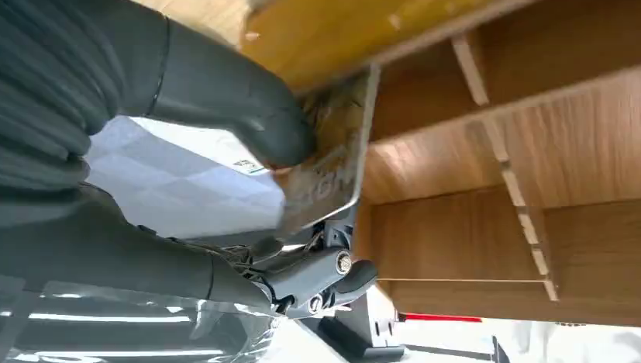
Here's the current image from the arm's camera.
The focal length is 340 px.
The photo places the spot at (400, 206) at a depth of 23.9 cm.
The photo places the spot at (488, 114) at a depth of 12.1 cm.
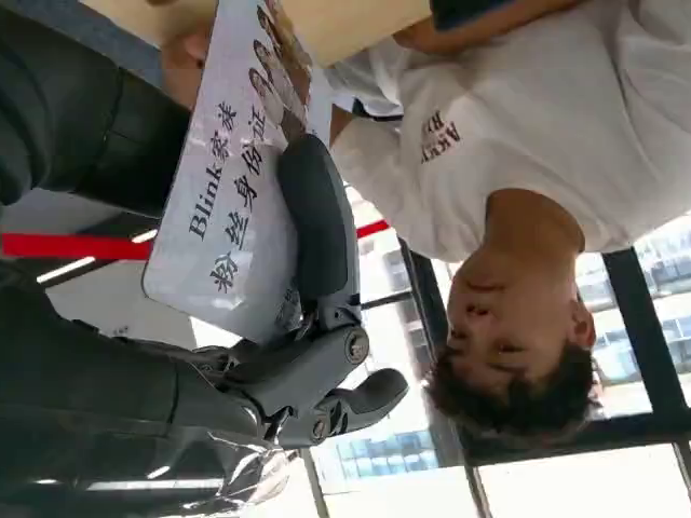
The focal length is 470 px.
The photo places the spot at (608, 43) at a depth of 57.3 cm.
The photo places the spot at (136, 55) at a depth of 163.7 cm.
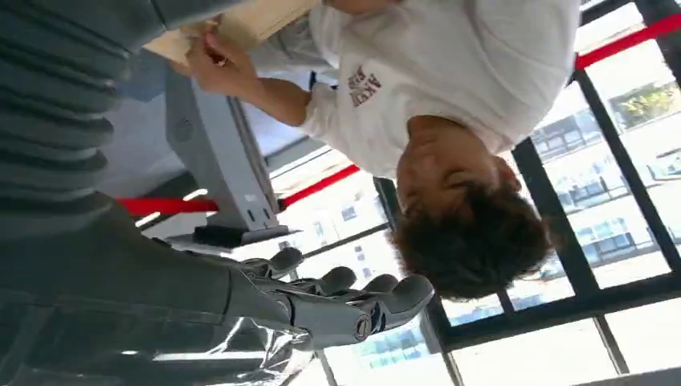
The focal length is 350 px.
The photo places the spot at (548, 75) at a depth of 51.6 cm.
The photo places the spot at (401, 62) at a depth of 60.1 cm.
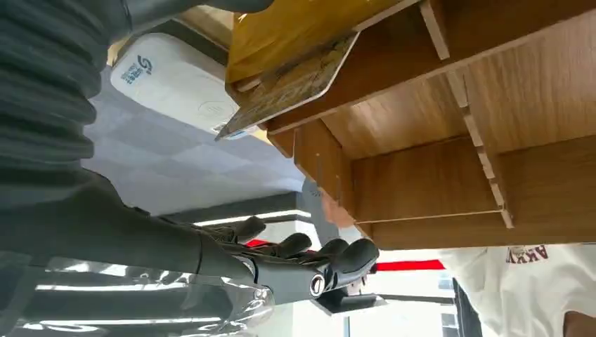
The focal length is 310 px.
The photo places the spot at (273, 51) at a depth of 14.7 cm.
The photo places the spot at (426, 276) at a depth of 331.6 cm.
